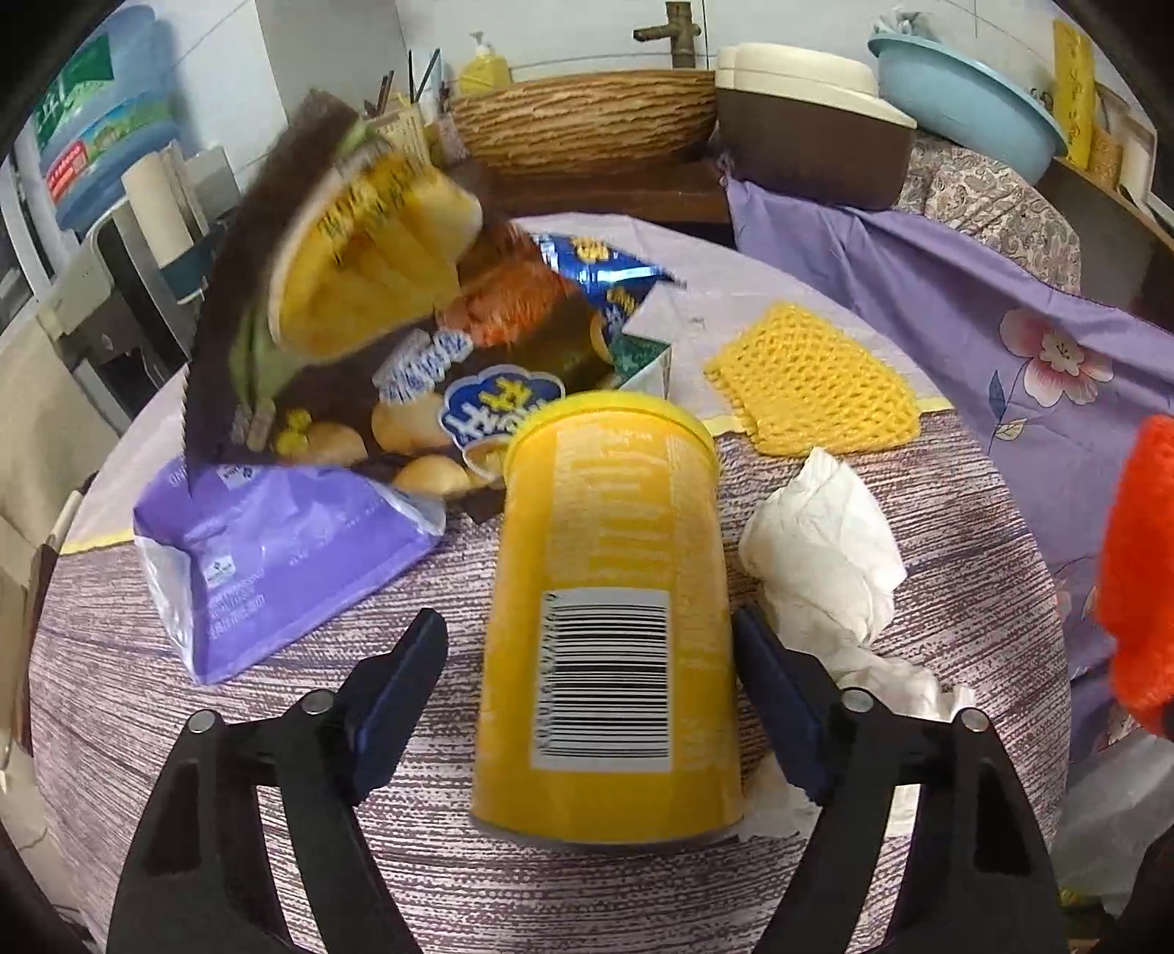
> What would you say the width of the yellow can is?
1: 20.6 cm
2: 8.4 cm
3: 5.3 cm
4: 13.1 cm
3
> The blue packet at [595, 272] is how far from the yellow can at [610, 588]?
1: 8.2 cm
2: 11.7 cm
1
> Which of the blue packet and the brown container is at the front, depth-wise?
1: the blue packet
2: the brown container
1
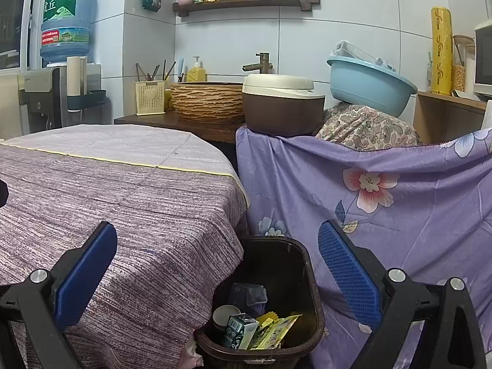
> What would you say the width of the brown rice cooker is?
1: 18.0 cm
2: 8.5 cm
1
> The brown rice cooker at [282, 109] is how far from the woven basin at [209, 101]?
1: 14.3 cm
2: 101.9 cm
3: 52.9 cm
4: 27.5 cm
4
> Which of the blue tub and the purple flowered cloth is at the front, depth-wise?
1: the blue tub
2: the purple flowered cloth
2
